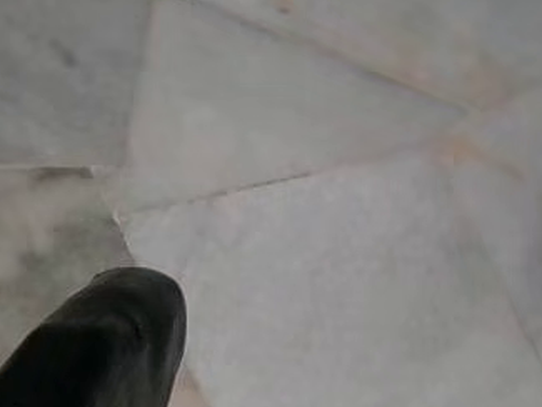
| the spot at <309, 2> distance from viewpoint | 26.0 inches. |
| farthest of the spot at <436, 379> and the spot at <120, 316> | The spot at <436, 379>. |
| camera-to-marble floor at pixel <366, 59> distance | 25.3 inches. |
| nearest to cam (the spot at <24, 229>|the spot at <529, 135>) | The spot at <529, 135>. |
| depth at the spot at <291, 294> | 25.9 inches. |
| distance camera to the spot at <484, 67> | 24.1 inches. |
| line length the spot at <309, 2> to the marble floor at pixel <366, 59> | 3.1 inches. |
